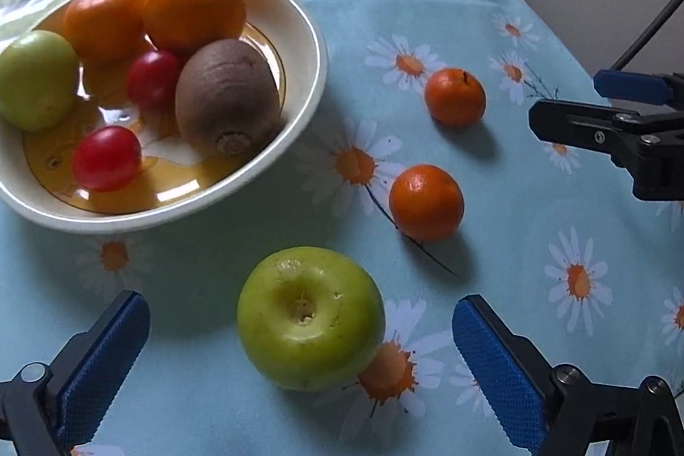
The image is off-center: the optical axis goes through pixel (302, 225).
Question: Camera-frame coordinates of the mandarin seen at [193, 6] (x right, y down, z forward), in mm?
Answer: [-57, -95, 169]

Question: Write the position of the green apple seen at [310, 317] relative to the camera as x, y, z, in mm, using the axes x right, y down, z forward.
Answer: [2, 40, 112]

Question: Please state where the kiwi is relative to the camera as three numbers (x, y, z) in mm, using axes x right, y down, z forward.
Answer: [-32, -40, 152]

